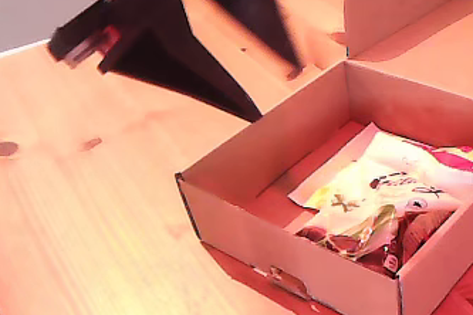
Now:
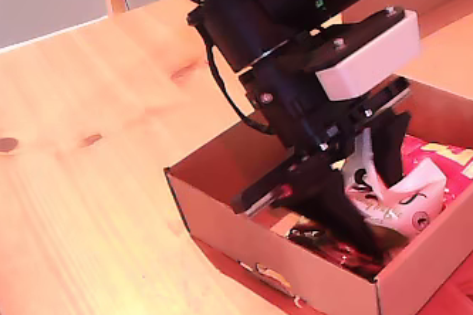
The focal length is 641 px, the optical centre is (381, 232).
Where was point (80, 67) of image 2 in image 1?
[80, 71]
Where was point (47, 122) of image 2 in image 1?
[47, 126]
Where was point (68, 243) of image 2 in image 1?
[68, 247]
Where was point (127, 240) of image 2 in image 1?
[126, 244]
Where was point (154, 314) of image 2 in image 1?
out of view
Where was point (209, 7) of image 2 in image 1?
moved
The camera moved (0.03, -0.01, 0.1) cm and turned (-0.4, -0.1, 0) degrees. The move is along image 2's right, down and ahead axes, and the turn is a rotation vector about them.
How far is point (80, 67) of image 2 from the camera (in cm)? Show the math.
Same point in image 1: (80, 71)
Lens distortion: small
Corrected for the turn = (80, 71) rotated by (0.4, 0.1, 0) degrees = (81, 66)
Shift in x = 81 − 80 = 1 px, too small to triangulate
Depth ≈ 72.2 cm
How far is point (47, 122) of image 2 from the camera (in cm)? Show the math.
Same point in image 1: (47, 126)
Lens distortion: small
Corrected for the turn = (47, 126) rotated by (0.4, 0.1, 0) degrees = (48, 121)
Shift in x = 48 − 47 = 1 px, too small to triangulate
Depth ≈ 64.2 cm
